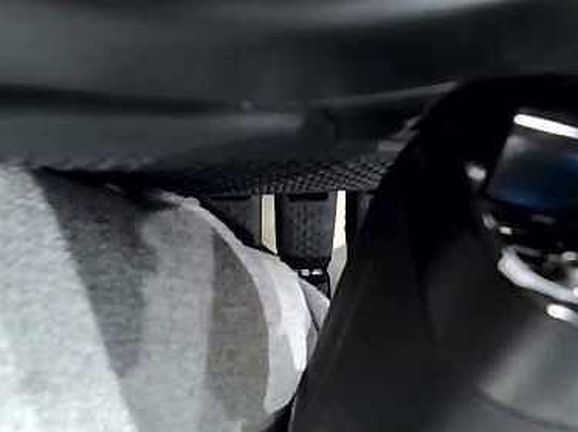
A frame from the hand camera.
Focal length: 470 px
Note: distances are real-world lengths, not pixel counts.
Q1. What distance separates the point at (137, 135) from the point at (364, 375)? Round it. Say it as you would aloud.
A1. Two inches

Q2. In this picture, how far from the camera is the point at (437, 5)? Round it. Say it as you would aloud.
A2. Two inches

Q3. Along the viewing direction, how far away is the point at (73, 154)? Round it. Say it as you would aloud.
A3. Three inches

